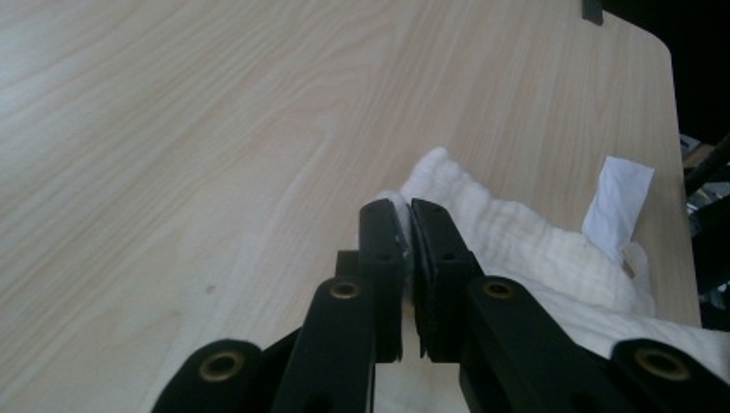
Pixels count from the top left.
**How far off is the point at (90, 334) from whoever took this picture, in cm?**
13.7

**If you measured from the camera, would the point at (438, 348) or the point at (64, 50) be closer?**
point at (438, 348)

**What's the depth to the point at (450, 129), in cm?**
23.6

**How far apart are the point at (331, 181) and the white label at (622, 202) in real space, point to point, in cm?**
18.6

